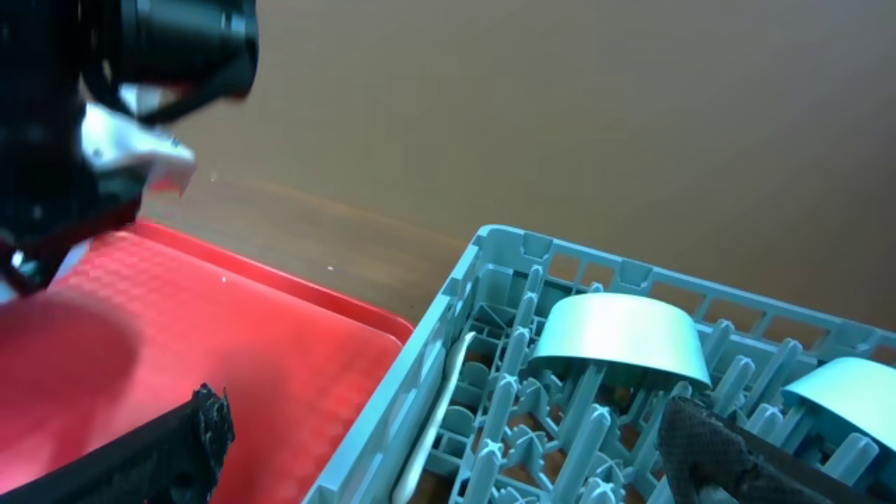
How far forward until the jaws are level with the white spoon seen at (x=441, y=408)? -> 0.155 m.
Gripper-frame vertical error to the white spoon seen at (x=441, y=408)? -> Down by 0.145 m.
